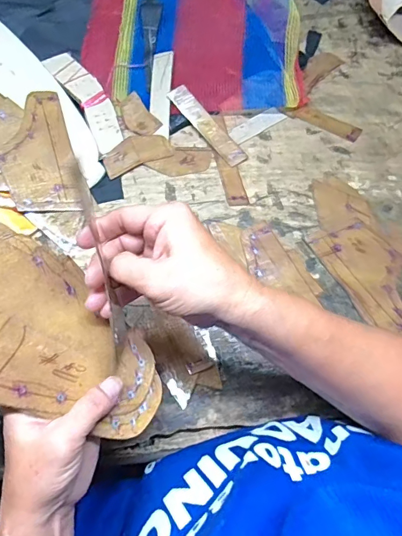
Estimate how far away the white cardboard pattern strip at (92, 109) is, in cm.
50.4
